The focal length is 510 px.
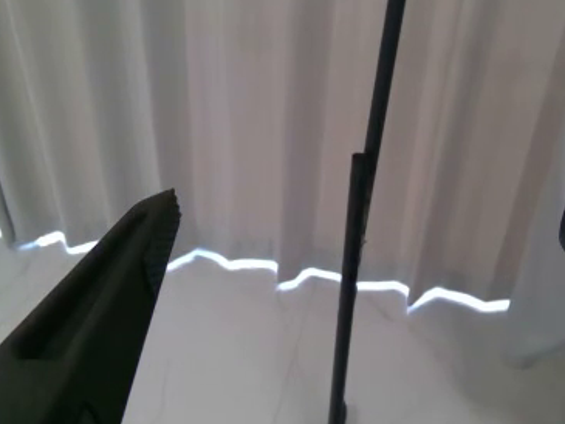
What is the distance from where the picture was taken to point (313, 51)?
4.264 ft

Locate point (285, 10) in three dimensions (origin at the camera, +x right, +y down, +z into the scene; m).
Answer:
(0.011, -0.497, 1.250)

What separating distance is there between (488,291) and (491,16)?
2.681 feet

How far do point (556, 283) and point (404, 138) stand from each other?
659mm

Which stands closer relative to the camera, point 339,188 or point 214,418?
point 214,418

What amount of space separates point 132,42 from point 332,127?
0.57m

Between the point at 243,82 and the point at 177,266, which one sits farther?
the point at 177,266

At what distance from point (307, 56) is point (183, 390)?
0.89m

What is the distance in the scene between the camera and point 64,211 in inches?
64.84

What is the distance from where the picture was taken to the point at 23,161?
1594 mm

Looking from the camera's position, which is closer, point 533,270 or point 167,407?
point 533,270

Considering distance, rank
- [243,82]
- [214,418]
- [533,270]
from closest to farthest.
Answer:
[533,270] → [214,418] → [243,82]

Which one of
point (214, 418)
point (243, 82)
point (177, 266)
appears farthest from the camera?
point (177, 266)

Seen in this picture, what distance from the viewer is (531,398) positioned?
4.036ft

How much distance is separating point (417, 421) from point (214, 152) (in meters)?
0.92

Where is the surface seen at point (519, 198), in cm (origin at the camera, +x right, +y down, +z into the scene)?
(65.7, -3.6, 134.1)

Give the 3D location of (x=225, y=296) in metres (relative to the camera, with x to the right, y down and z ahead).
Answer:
(-0.166, 0.253, 1.527)

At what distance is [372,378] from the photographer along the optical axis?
1282mm

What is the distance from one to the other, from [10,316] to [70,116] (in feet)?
1.89

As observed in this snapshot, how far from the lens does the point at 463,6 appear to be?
115.6 cm

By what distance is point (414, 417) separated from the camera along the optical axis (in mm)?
1181

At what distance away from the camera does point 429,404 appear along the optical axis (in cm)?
121.3

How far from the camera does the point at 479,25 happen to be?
3.820ft
